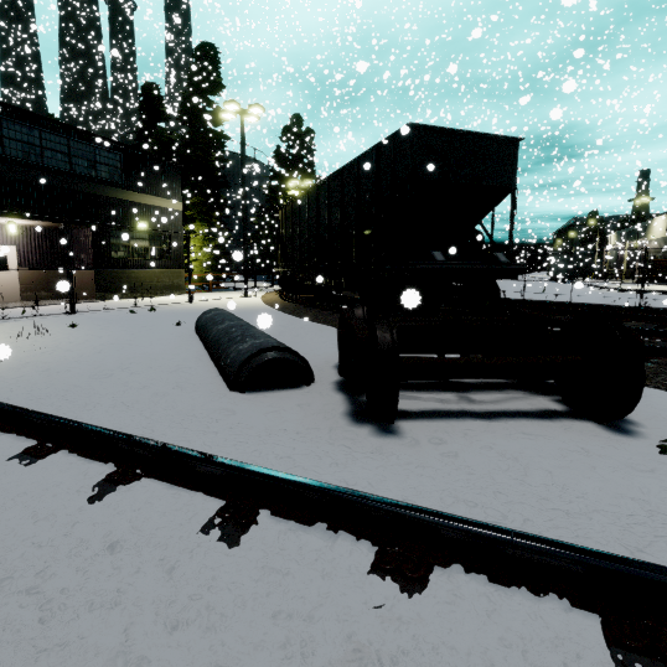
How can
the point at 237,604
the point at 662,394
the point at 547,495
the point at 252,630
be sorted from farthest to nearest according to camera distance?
1. the point at 662,394
2. the point at 547,495
3. the point at 237,604
4. the point at 252,630

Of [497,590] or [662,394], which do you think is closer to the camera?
[497,590]

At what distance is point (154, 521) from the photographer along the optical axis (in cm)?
199

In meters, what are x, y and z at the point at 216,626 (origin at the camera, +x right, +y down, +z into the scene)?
(-0.42, 1.05, 1.44)

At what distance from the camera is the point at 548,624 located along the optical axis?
4.83 ft

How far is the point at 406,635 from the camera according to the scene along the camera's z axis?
4.69 feet

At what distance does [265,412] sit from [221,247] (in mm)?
25586

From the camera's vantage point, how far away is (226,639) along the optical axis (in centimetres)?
140

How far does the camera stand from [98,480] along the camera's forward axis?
238cm

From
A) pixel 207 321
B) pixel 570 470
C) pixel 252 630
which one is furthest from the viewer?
pixel 207 321

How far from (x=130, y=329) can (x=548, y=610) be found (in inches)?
392

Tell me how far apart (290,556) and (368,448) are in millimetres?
1429

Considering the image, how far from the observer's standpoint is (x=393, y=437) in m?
3.38

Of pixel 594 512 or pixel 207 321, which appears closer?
pixel 594 512

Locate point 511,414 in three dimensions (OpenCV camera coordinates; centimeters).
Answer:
(172, 78, 396)

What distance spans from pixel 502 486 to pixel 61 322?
11.9m

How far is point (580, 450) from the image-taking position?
10.4 ft

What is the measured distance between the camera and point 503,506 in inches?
87.4

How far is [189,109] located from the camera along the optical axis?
3173 centimetres

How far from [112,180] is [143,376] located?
18147 millimetres

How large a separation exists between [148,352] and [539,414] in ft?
19.5

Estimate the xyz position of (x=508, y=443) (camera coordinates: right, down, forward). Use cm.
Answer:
(141, 88, 329)

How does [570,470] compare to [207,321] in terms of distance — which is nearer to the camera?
[570,470]
